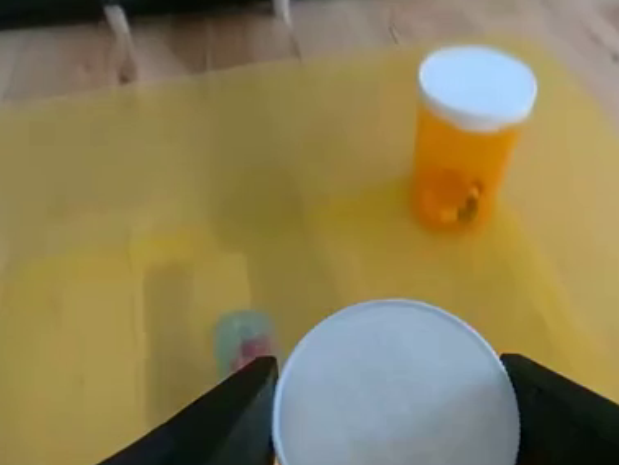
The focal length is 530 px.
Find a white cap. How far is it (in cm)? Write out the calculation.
Position in the image: (477, 84)
Endpoints: (420, 89), (536, 89)
Size in pixels = 536 - 420 = 116 px
True size: about 4.2 cm
Depth = focal length * true size / size in pixels = 530 * 4.2 / 116 = 19.2 cm
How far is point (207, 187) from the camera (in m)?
0.240
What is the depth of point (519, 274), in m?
0.220
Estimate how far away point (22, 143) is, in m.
0.193
